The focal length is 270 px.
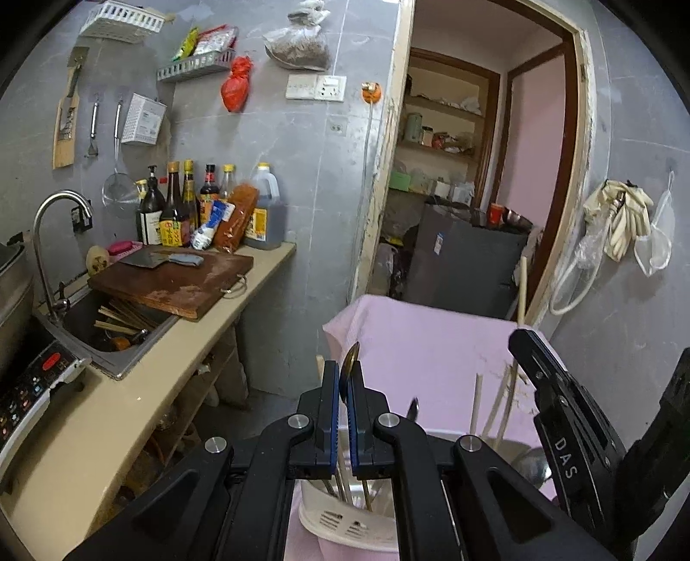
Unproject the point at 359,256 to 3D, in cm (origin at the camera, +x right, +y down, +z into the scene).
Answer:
(5.6, -14.0, 83.1)

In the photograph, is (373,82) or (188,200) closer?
(373,82)

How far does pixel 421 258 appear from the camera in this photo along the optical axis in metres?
1.47

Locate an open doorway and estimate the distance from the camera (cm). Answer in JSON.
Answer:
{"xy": [466, 194], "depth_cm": 170.9}

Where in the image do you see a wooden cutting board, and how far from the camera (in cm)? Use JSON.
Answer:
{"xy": [173, 281], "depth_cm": 47.0}

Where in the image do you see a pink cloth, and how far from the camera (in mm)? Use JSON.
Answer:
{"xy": [431, 345], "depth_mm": 465}

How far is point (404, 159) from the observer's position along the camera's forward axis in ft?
5.92

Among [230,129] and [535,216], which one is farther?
[535,216]

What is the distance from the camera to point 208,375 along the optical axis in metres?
0.76

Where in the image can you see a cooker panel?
(30, 389)

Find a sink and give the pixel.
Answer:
(108, 328)

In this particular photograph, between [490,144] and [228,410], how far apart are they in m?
2.37

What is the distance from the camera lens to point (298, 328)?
3.229ft

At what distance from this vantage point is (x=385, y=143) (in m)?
0.66

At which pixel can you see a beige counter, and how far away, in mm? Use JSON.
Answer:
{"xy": [142, 389], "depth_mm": 272}

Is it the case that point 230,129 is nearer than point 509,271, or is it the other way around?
point 230,129

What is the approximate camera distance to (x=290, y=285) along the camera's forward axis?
2.964ft

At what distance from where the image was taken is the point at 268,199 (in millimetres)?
688

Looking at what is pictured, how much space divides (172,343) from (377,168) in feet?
2.23

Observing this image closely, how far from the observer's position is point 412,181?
71.74 inches

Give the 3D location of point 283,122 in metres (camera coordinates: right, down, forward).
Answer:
(-0.173, -0.530, 0.645)

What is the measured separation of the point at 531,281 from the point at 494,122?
1392 mm

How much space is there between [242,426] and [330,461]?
3.786 feet
